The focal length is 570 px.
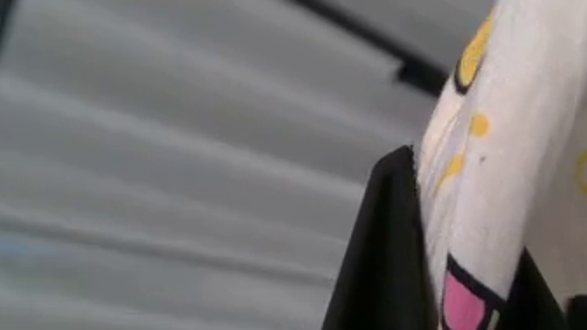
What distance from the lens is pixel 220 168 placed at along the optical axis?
137.9cm

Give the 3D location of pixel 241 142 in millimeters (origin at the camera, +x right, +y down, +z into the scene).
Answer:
(-112, -52, 1351)

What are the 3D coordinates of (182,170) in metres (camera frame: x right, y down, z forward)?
(-0.248, 0.013, 1.358)

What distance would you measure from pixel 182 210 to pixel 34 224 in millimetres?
324

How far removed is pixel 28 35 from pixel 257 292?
0.93 metres

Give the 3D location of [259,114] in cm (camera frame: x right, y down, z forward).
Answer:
(-7.1, -11.5, 132.8)

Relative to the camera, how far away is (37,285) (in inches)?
59.62

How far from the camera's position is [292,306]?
1.76 meters

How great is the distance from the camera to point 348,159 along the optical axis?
57.66 inches

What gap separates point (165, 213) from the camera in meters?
1.42

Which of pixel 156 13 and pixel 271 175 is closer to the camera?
pixel 156 13

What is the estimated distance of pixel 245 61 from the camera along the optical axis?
4.108 feet

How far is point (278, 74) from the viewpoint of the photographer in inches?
50.63

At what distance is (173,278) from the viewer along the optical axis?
1.59 meters

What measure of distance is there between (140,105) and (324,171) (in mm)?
474

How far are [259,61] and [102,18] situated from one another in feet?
1.04

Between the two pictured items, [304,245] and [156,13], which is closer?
[156,13]

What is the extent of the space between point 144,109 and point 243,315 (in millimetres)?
766

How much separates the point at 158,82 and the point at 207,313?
0.77 metres

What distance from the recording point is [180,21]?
116.9cm

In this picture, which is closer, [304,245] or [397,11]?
[397,11]
